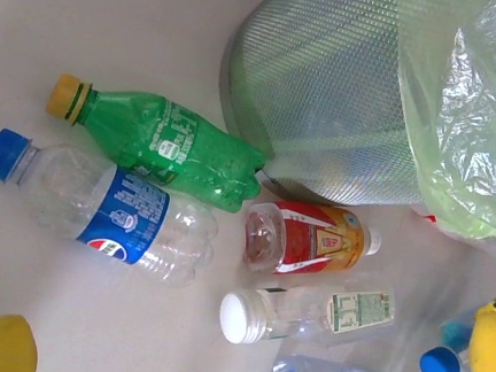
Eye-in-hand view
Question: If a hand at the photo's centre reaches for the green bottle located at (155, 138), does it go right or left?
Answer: left

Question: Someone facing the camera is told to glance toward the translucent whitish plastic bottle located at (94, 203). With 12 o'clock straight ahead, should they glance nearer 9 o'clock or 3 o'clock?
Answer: 3 o'clock

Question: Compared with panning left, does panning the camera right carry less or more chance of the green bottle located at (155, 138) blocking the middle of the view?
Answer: less

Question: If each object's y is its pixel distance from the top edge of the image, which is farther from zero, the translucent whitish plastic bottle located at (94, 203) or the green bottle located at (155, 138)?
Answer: the translucent whitish plastic bottle

